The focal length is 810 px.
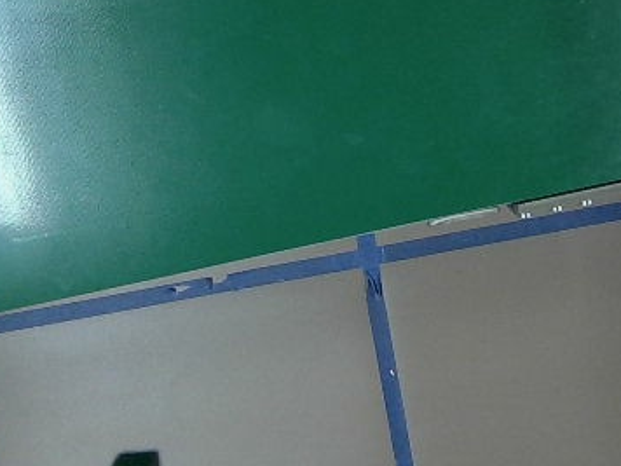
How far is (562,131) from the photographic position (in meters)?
0.353

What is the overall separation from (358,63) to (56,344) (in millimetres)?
240

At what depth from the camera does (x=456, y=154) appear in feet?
1.175

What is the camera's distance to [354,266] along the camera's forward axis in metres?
0.447

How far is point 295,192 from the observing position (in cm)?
36.6

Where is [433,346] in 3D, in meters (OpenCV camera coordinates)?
(0.069, 0.063, 0.456)

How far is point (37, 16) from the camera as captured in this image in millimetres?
356

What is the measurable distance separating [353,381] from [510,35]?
0.215 m

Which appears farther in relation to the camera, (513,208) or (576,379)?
(576,379)

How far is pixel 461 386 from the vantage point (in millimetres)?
461

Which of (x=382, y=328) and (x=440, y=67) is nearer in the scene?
(x=440, y=67)

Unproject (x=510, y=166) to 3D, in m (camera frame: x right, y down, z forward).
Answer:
(0.089, -0.029, 0.358)

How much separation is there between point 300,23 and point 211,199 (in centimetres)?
8.8

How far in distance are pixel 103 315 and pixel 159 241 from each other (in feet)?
0.350

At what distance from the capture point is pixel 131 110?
36.3 cm

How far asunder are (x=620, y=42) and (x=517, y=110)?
5.3 centimetres

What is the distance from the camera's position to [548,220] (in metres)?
0.437

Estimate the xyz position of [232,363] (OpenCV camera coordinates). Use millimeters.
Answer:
(-43, 73, 464)

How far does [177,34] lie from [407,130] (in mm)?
110

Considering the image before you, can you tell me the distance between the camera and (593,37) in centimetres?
34.4
